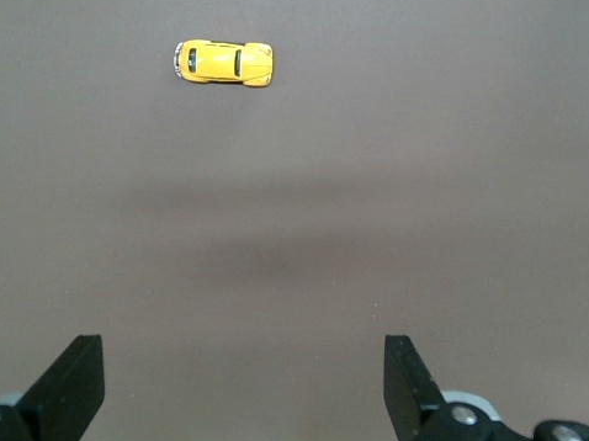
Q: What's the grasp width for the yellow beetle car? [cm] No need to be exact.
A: 4
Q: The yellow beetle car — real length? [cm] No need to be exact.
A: 11
